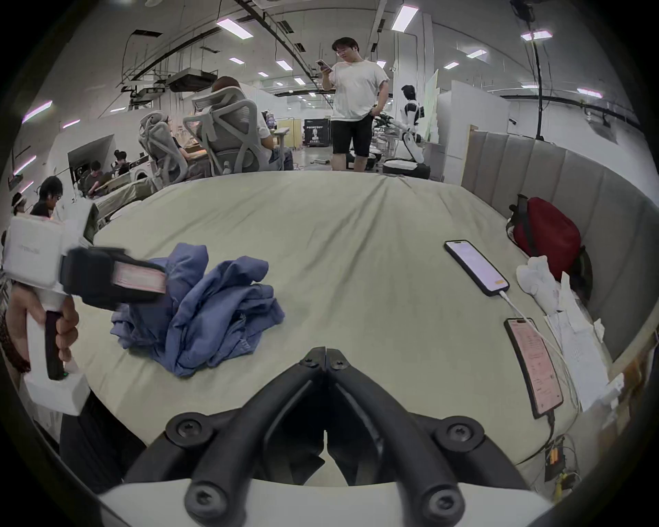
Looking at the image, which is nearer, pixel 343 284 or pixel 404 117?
pixel 343 284

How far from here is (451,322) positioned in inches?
8.90

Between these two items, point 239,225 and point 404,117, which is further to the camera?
point 404,117

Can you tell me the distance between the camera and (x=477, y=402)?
13.4 cm

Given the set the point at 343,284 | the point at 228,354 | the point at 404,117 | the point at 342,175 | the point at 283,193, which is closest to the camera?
the point at 228,354

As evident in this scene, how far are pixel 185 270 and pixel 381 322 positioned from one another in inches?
9.39

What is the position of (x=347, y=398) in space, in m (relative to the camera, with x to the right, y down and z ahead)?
(0.007, 0.053, 0.065)

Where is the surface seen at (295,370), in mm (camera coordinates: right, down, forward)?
(-16, 50, 81)

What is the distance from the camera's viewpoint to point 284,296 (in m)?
0.263

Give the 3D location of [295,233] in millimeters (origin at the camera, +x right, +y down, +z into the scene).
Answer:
(-72, -64, 402)

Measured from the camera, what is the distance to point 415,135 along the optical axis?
2.230 m

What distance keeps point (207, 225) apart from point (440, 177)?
3169 mm

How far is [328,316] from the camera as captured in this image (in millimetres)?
238

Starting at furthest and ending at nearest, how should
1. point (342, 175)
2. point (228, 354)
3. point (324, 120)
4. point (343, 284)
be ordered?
1. point (324, 120)
2. point (342, 175)
3. point (343, 284)
4. point (228, 354)

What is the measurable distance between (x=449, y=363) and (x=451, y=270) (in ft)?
0.618

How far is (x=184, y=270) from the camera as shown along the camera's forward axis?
0.176 meters

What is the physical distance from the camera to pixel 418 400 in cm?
15.1

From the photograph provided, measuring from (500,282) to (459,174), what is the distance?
294.8 centimetres

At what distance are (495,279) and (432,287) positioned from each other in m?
0.151

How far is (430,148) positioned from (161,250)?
3.708 meters

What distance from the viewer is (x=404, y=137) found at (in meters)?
2.262

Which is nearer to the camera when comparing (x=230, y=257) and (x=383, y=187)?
(x=230, y=257)

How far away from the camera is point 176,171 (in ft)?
3.937
